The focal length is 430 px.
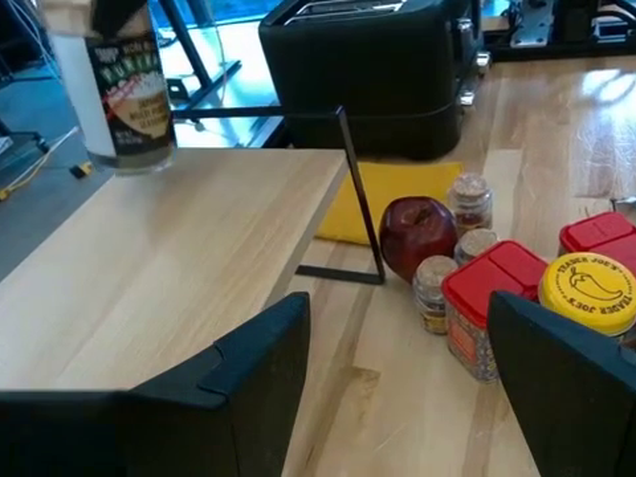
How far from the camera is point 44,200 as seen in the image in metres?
2.552

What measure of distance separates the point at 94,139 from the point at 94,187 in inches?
97.92

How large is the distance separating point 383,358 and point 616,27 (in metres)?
0.587

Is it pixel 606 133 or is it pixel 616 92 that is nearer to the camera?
pixel 606 133

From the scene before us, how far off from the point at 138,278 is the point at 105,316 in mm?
27

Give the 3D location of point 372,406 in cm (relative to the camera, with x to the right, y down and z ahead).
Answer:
(4.1, 12.5, 31.4)

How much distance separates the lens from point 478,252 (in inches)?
12.43

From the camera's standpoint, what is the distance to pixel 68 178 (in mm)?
2681

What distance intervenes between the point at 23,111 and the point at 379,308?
428.1 centimetres

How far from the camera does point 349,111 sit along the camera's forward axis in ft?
1.646

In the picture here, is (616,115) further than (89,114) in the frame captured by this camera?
Yes

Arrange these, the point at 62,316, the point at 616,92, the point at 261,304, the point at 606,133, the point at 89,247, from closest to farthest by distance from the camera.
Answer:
1. the point at 261,304
2. the point at 62,316
3. the point at 89,247
4. the point at 606,133
5. the point at 616,92

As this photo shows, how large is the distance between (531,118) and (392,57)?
20.5 centimetres

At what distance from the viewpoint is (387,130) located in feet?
1.631

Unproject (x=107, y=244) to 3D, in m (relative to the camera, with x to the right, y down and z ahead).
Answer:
(-0.137, 0.004, 0.293)

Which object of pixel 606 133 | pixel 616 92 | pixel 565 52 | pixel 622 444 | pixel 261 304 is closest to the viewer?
pixel 622 444

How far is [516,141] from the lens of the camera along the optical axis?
488 mm

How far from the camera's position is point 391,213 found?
1.150ft

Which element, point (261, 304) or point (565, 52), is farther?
point (565, 52)

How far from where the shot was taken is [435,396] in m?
0.306

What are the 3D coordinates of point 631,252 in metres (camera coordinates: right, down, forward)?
(0.197, 0.009, 0.253)

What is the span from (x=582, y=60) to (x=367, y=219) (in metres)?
0.469

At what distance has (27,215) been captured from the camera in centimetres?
248.7
